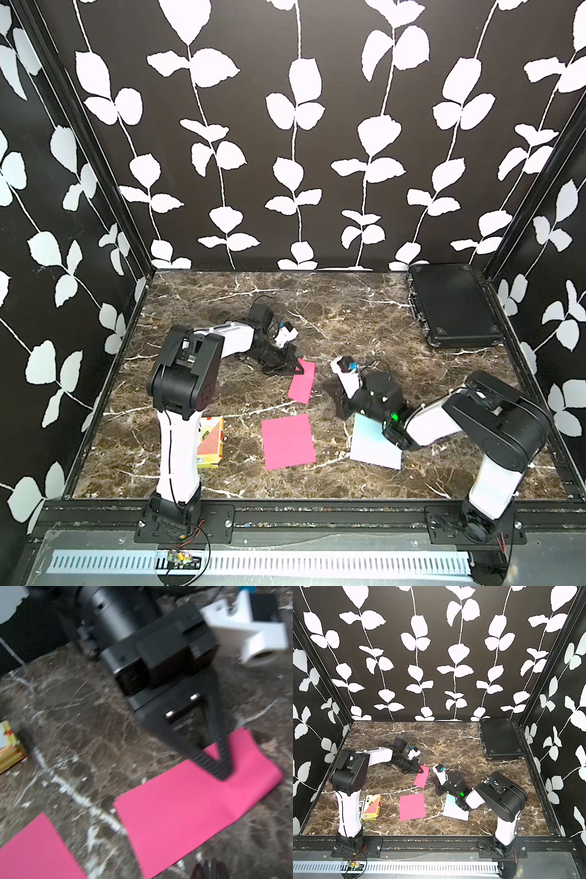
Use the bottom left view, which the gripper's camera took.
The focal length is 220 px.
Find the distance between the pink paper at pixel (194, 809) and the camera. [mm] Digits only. 162
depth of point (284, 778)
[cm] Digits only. 15
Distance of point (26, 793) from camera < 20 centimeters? No
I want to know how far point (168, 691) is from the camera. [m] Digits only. 0.16
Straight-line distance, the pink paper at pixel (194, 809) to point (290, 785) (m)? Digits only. 0.08
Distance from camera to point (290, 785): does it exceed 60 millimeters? Yes
